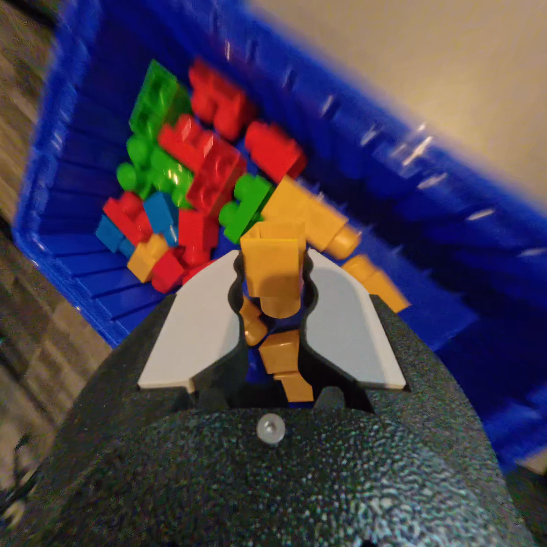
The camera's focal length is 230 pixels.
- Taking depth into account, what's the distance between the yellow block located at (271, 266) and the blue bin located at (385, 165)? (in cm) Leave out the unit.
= 9.3
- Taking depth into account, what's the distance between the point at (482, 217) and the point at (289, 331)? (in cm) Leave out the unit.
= 19.0
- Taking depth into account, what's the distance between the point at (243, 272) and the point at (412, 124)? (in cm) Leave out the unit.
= 11.5
